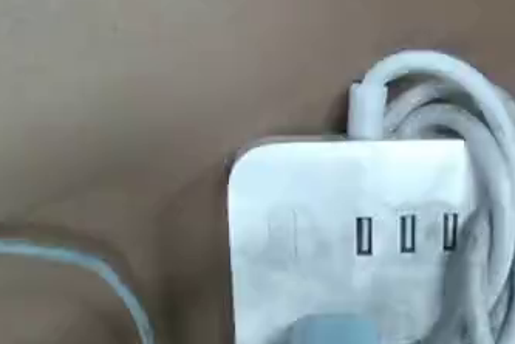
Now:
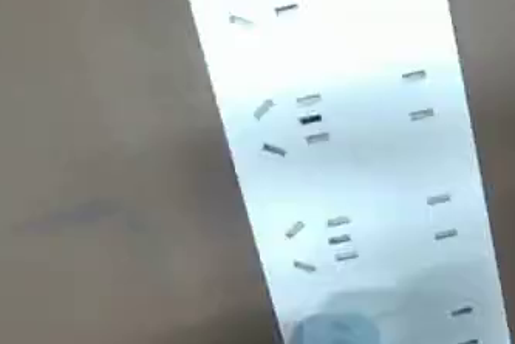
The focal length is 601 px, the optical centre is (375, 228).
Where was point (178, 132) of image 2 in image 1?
out of view
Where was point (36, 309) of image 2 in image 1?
out of view
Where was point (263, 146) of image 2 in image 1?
out of view
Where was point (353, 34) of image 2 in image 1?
out of view
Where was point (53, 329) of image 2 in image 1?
out of view
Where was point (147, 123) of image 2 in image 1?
out of view
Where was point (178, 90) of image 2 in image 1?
out of view
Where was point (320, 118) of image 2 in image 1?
out of view
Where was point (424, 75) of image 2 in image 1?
out of view
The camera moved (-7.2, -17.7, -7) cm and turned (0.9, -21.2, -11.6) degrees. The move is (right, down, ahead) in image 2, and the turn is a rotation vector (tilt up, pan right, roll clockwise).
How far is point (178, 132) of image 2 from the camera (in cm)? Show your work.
Same point in image 1: out of view, so can't triangulate
Depth: about 22.0 cm
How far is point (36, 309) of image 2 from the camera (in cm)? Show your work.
Same point in image 1: out of view, so can't triangulate
Depth: about 23.6 cm
